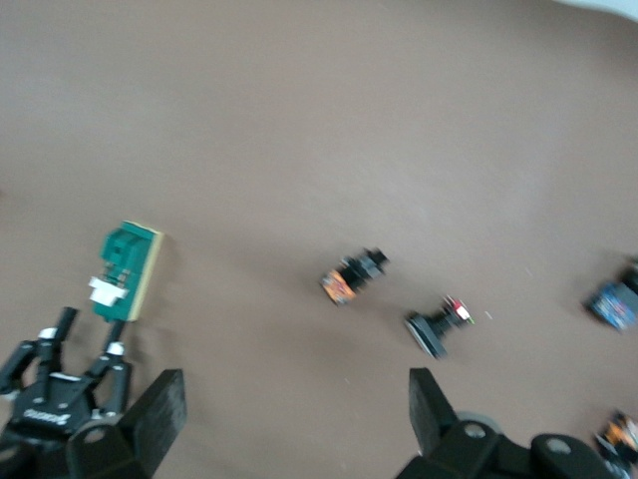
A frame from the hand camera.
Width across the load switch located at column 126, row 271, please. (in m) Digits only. 0.054
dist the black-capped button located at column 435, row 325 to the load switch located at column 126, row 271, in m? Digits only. 0.363
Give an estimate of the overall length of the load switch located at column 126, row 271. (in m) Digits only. 0.123
